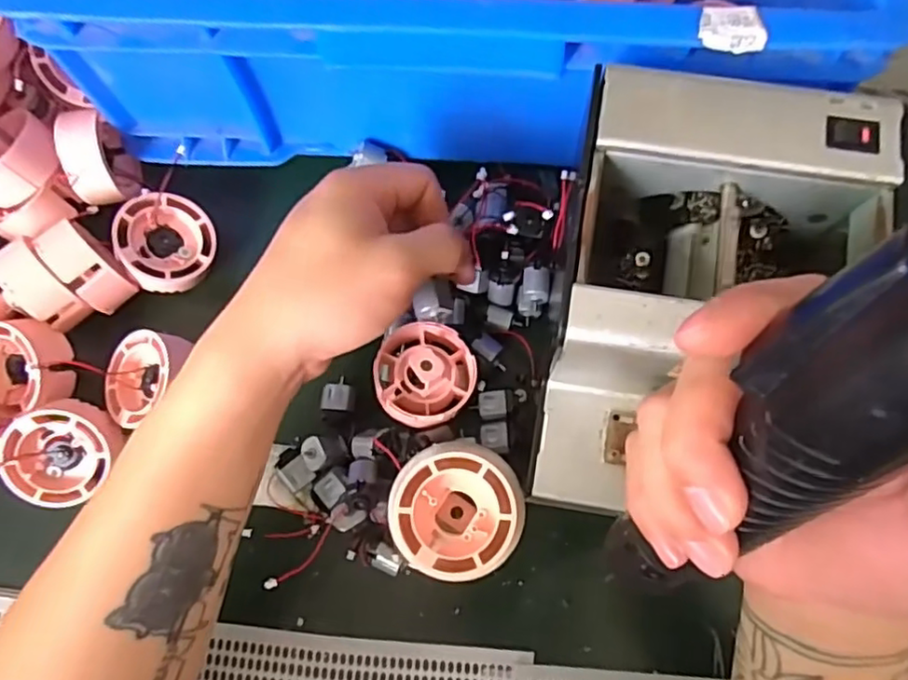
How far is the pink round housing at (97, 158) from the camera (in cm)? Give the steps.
Edge pixels: (76, 108), (116, 204)
Real size ≈ 6.2 cm
Apparent size = √((116 - 76)² + (204 - 108)²) = 104 px
Focal length ≈ 640 px
Depth = focal length · real size / apparent size = 640 · 6.2 / 104 = 38.2 cm
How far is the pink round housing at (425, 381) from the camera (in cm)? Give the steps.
Edge pixels: (424, 321), (424, 429)
Real size ≈ 5.9 cm
Apparent size = 429 - 321 = 108 px
Depth = focal length · real size / apparent size = 640 · 5.9 / 108 = 35.0 cm
